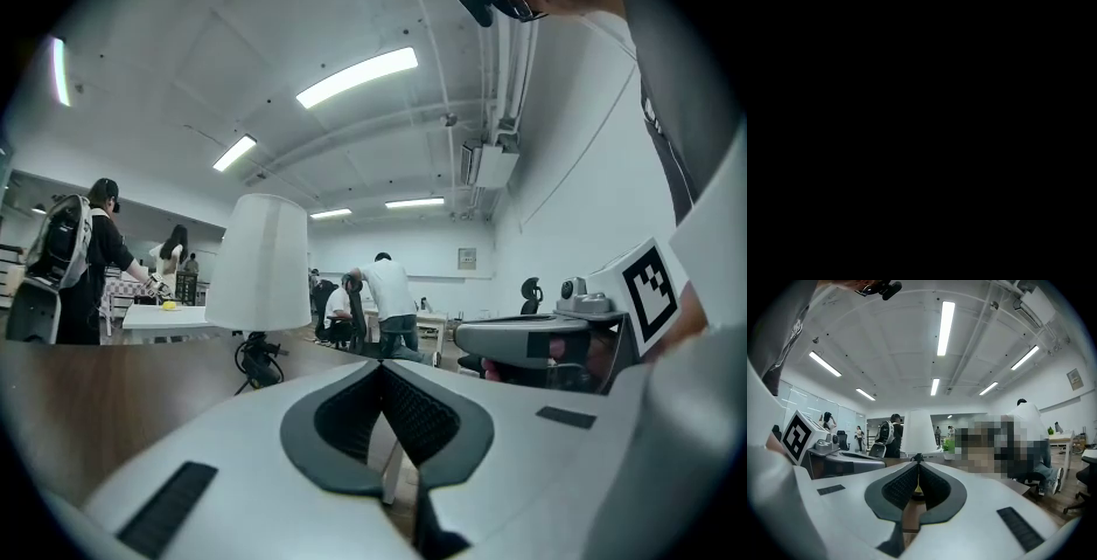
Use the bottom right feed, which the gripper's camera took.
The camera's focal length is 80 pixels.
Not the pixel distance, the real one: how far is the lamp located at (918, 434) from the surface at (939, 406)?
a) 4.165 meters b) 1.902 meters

a

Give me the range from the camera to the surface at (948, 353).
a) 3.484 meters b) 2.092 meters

b

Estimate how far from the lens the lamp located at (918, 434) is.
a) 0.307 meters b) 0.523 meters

a

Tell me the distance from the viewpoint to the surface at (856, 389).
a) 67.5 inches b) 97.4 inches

b

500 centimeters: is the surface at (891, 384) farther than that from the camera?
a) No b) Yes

a

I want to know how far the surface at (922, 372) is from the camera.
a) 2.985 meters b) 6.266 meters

a

